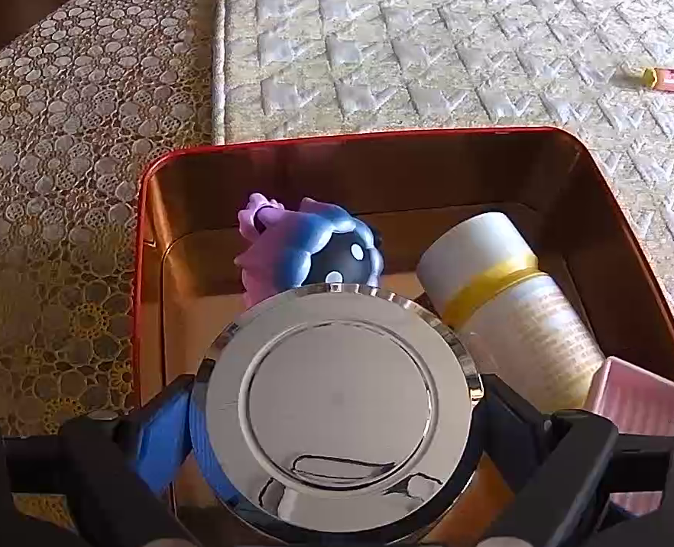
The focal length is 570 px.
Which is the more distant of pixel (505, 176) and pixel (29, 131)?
pixel (29, 131)
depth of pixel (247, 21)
about 34.6 cm
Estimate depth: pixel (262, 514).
about 11.3 cm
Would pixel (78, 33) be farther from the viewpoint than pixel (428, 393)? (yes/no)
yes
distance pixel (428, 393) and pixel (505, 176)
about 14.6 cm
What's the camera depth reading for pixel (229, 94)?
about 31.0 cm
